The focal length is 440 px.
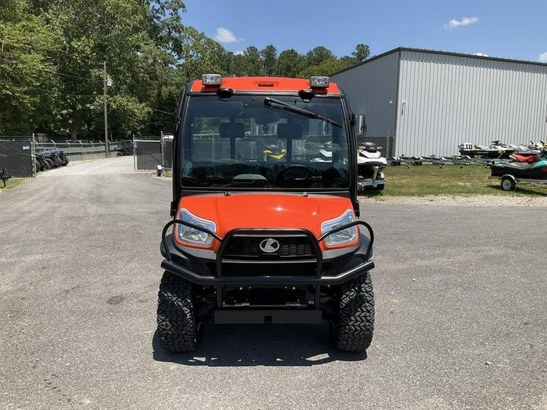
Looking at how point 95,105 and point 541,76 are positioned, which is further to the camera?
point 95,105

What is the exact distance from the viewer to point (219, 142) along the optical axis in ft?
13.3

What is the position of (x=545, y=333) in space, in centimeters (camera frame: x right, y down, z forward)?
(252, 119, 406)

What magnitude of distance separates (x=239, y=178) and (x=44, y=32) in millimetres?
41643

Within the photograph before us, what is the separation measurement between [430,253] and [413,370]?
3.89 m

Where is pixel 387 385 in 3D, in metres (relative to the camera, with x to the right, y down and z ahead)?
(0.83, 1.31, 3.19)

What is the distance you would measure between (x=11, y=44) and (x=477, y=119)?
104 ft

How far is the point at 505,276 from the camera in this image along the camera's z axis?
583 centimetres

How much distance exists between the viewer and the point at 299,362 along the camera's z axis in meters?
3.54

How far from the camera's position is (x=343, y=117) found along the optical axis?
403cm

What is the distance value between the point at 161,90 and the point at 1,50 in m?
24.6

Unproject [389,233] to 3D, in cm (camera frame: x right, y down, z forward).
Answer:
(223, 55, 847)

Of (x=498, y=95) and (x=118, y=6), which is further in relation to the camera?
(x=118, y=6)

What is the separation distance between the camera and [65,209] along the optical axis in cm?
1151

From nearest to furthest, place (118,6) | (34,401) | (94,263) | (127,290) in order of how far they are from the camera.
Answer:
(34,401), (127,290), (94,263), (118,6)

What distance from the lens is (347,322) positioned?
346 cm

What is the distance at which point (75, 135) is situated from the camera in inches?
1789

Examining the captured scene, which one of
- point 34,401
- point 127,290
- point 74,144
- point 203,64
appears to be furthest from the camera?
point 203,64

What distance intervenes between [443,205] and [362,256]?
32.2 ft

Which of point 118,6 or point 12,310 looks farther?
point 118,6

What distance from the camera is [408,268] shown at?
241 inches

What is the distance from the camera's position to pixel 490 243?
775cm

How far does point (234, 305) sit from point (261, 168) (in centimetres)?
130
